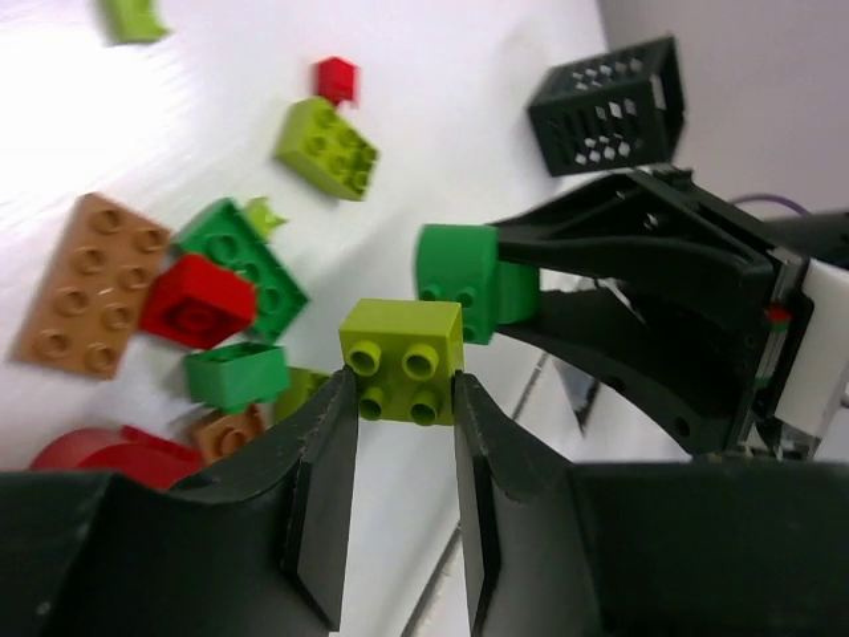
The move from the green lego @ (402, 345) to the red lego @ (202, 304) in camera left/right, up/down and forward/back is 0.080 m to the left, 0.013 m up and 0.054 m forward.
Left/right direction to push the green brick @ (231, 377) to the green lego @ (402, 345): right.
